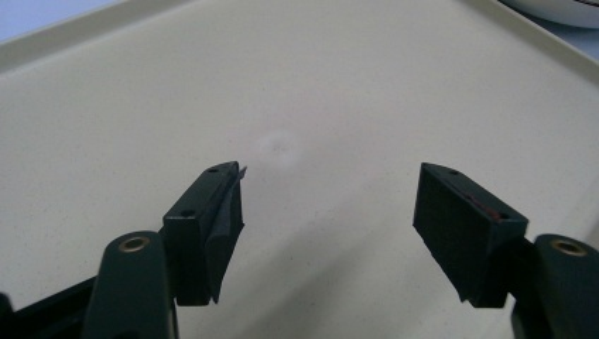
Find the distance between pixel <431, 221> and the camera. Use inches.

4.0 inches

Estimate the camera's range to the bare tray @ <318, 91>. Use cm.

22.8 centimetres

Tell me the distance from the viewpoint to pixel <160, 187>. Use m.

0.186 metres

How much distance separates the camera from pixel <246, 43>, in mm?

244 millimetres

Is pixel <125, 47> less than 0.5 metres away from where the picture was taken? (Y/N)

Y

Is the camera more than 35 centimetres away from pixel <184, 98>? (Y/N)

N

